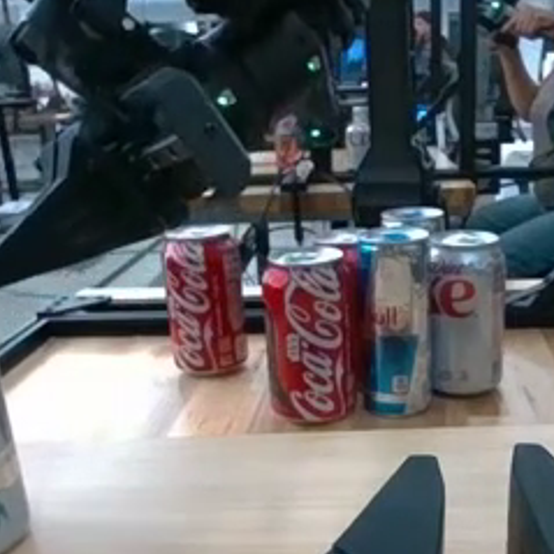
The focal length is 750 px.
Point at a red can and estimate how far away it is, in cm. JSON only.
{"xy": [202, 263], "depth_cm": 62.4}
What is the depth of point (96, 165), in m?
0.336
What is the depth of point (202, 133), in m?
0.302
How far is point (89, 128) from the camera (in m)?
0.334
